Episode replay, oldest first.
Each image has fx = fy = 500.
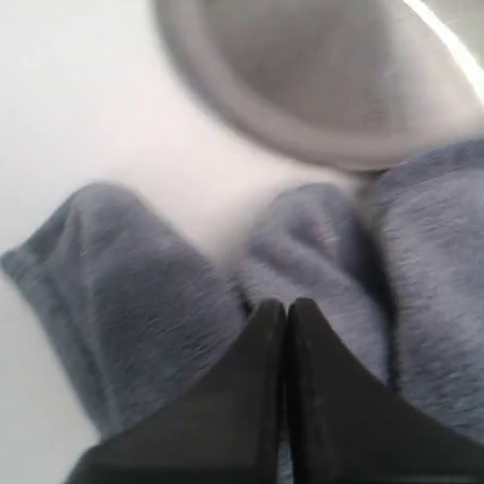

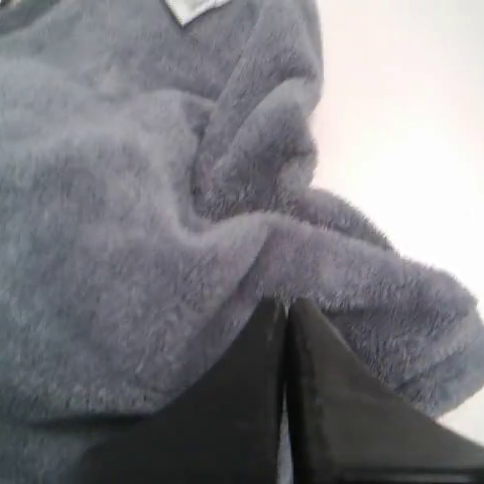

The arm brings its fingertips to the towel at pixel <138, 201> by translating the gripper 5 cm left, 2 cm up and 6 cm forward.
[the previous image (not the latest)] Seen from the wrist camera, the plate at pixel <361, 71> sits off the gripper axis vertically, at 6 cm up.
